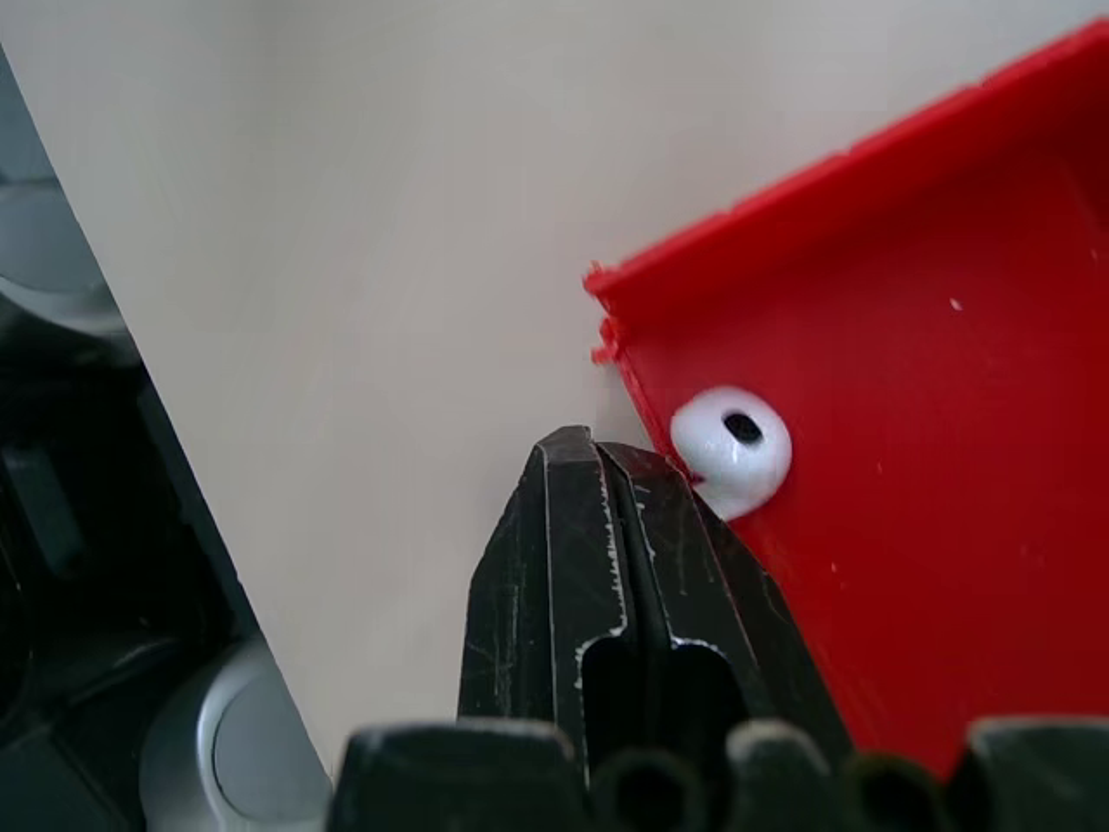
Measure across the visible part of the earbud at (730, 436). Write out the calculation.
Physical size ≈ 1.8 cm
Opposite edges: (707, 391), (764, 504)
Apparent size = √((764 − 707)² + (504 − 391)²) = 127 px
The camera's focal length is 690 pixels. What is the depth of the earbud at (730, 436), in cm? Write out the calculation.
Distance from the camera = focal length × physical size / apparent size = 690 × 1.8 / 127 = 9.8 cm
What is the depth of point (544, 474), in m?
0.07
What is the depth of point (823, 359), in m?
0.11
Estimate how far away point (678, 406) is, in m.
0.10
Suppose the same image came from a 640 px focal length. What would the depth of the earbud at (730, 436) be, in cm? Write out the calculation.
Distance from the camera = focal length × physical size / apparent size = 640 × 1.8 / 127 = 9.1 cm
